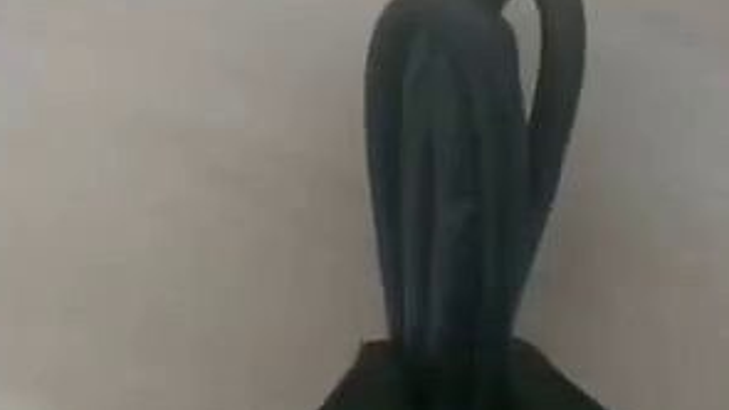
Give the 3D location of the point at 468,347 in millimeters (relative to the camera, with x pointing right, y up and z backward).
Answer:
(13, -17, -97)

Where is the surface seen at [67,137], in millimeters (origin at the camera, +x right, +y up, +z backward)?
(-46, 10, -124)

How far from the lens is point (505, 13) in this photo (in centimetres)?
11.3

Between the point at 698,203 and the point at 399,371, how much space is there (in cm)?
5.2

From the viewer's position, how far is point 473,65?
0.10 metres

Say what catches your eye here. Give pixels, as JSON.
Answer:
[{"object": "cable coil", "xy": [443, 184]}]

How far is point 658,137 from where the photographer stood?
0.371 feet

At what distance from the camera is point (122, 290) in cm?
12.5

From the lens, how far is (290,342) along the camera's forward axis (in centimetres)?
12.2

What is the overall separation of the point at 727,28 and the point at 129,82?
0.281 feet

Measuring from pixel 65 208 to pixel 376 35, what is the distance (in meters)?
0.06

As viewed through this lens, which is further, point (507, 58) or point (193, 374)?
point (193, 374)

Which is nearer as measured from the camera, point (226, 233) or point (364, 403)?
point (364, 403)

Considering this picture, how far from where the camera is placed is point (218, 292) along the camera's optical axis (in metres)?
0.12

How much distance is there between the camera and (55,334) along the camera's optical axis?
0.13 meters

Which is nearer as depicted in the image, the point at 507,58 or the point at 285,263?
the point at 507,58

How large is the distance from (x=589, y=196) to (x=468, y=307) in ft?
0.10

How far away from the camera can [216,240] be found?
12.3 centimetres
